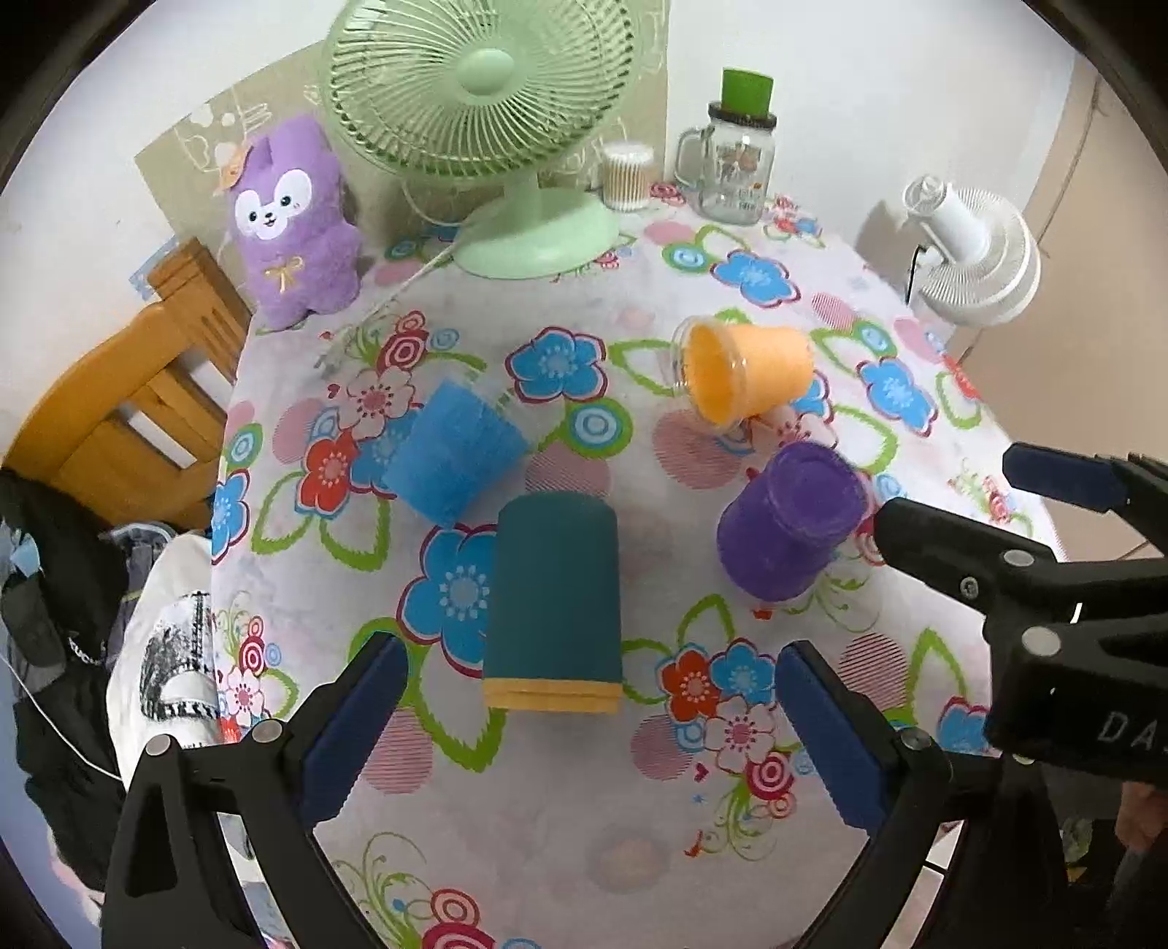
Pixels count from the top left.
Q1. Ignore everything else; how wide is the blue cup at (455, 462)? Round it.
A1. 7 cm.

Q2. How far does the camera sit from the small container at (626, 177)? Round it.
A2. 39 cm.

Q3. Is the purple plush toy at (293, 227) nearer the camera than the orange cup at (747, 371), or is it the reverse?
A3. The orange cup.

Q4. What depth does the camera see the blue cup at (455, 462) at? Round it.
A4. 23 cm.

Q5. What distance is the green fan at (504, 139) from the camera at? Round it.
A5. 22 cm.

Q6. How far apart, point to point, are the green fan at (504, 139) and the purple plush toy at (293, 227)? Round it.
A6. 23 cm.

